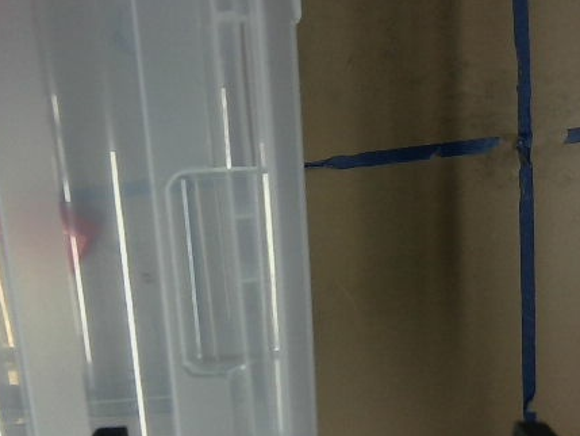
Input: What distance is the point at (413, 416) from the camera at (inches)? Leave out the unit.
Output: 18.5
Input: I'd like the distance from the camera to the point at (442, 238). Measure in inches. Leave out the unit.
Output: 17.3
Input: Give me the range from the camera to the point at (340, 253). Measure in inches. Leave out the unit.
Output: 17.3
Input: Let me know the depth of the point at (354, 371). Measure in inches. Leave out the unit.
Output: 18.1
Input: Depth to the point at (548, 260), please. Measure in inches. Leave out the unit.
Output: 17.6
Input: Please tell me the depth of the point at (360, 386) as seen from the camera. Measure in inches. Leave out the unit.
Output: 18.2
